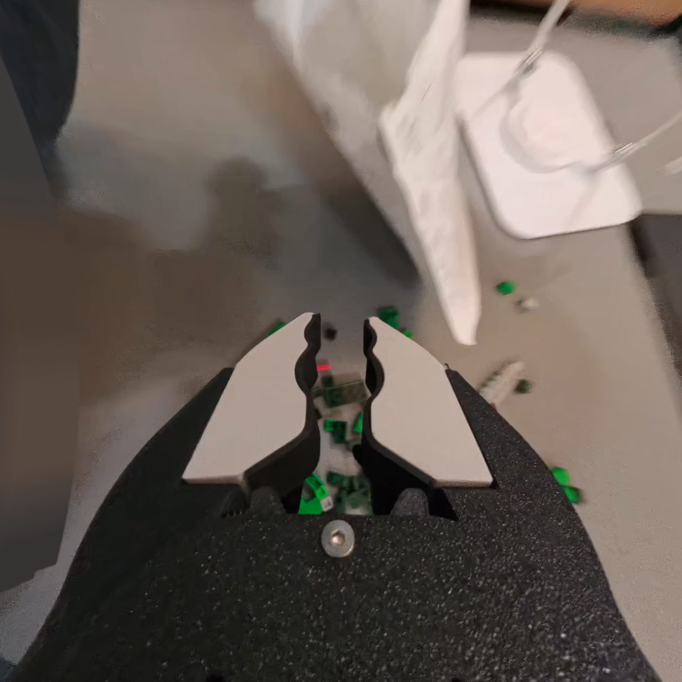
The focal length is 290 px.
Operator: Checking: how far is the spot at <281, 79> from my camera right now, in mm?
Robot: Around 283 millimeters.
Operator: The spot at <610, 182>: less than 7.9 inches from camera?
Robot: No.
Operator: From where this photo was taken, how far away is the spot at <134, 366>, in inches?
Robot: Around 8.2 inches.
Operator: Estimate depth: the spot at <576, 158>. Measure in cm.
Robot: Around 30.8 centimeters.
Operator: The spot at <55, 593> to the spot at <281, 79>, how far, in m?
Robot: Around 0.442 meters.
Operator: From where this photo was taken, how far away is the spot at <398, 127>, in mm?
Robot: Around 93 millimeters.
